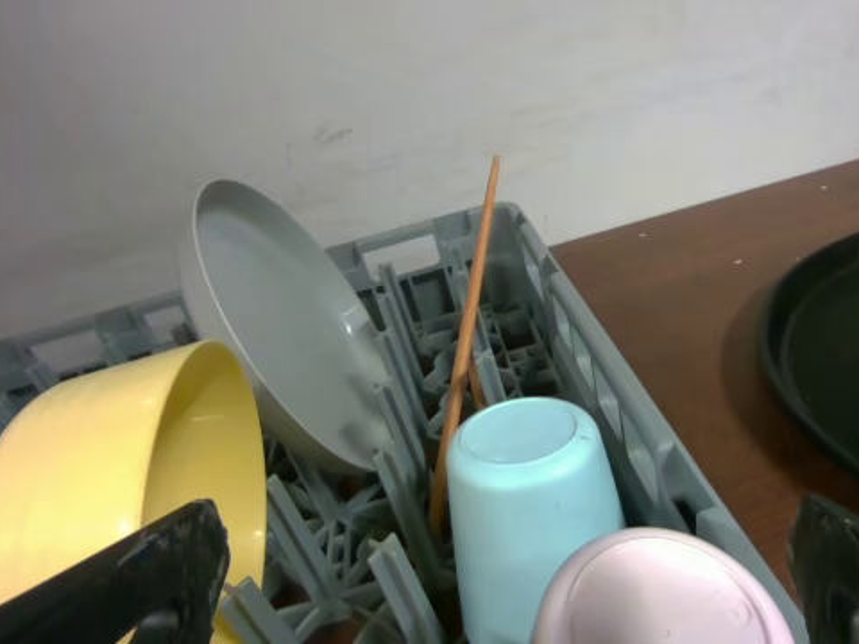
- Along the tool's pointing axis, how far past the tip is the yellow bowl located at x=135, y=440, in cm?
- About 6.3 cm.
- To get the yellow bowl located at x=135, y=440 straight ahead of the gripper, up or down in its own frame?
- Down.
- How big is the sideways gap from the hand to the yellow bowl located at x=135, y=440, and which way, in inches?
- 4.2 in left.
